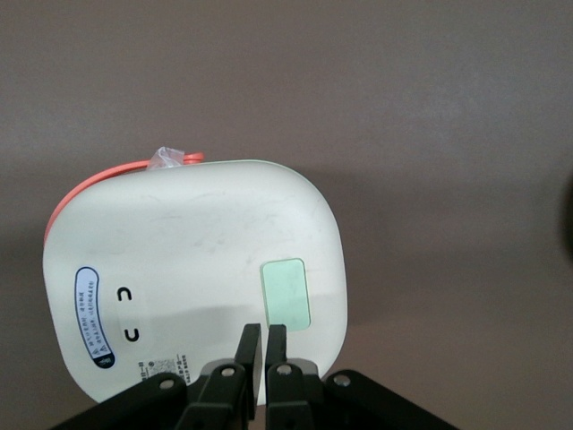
(1) Compute the real length of the small pale green button. Give it in centimetres. Reply in plain English.
Solution: About 4 cm.
(2) In this picture, how far from the camera is the small pale green button, in centimetres? Reply in plain English.
Solution: The camera is 20 cm from the small pale green button.
(3) Does the small pale green button fit in 5 cm of space side to side?
Solution: Yes.
